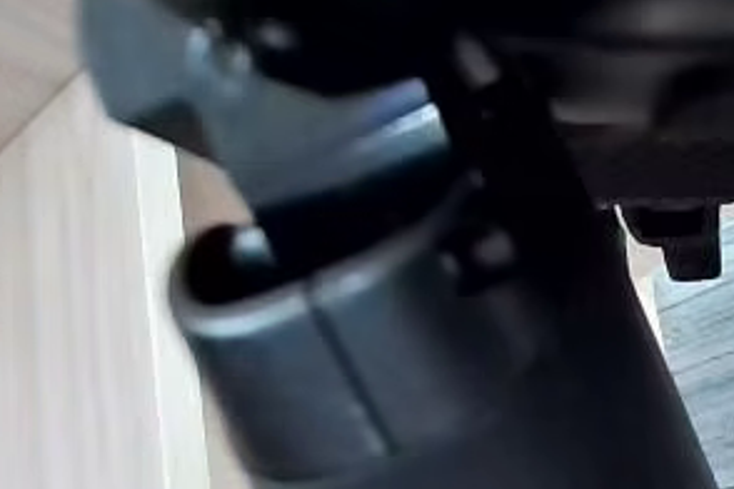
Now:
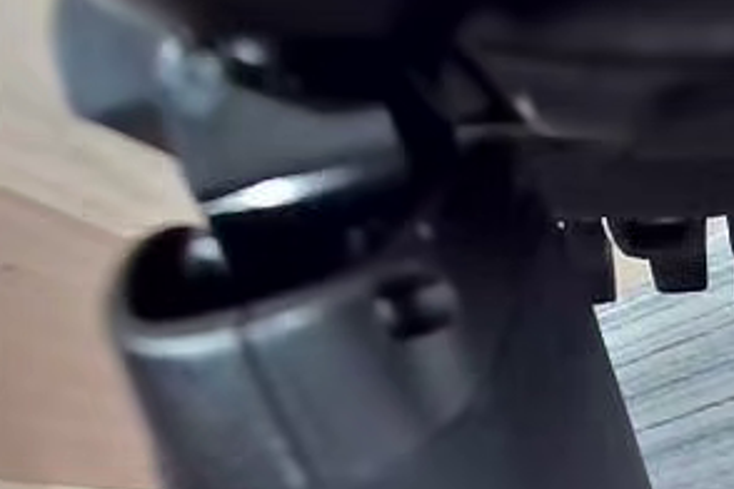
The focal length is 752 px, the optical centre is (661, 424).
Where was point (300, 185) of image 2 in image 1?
moved
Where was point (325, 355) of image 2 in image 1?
moved
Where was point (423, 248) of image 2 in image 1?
on the gripper
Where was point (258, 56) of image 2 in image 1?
on the gripper
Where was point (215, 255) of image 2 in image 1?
on the gripper
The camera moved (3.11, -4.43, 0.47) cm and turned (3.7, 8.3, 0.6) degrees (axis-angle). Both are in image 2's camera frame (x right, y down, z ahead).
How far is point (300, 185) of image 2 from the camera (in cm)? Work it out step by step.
Match in image 1: it moved, so can't triangulate
Estimated depth ≈ 4.9 cm
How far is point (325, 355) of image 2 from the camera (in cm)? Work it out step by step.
Match in image 1: it moved, so can't triangulate
Estimated depth ≈ 4.6 cm
